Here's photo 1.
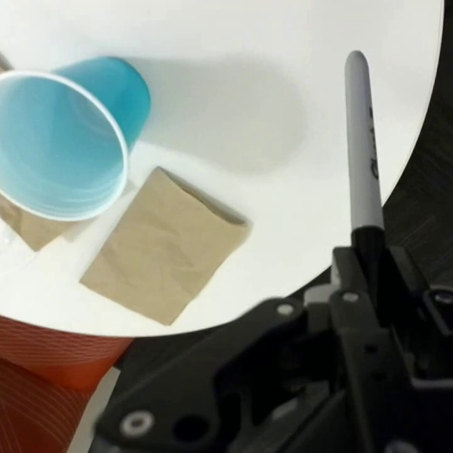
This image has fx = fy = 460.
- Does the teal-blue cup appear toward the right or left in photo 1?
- left
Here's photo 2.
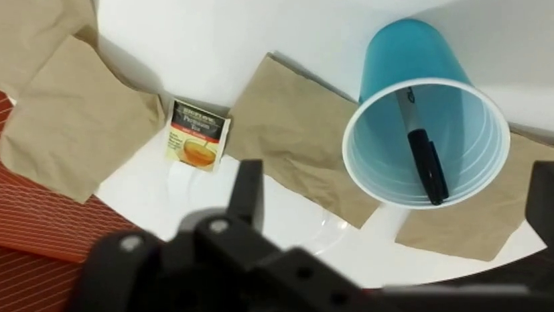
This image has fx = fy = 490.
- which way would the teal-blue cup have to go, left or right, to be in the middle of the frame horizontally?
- left
